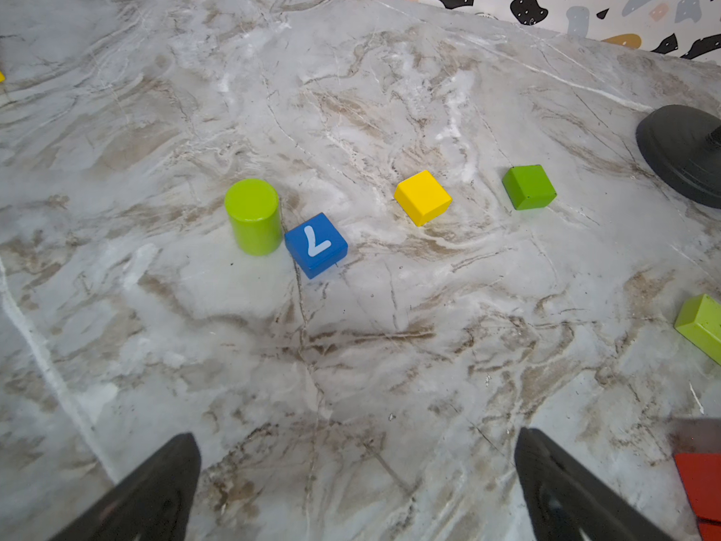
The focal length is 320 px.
After turning the printed photo 360 degrees, which side of the blue numbered cube at (316, 244) is the green cube at (532, 192) on, left or right?
A: right B: left
=> A: right
Looking through the back of a transparency of this image, is the lime cylinder at (252, 200) on the left or right of the yellow cube at (420, 194)?
A: right B: left
=> A: right
To make space for a caption beside the green cube at (532, 192), away from the yellow cube at (420, 194), should the image be padded on the right or left edge?
A: right B: left
=> A: right
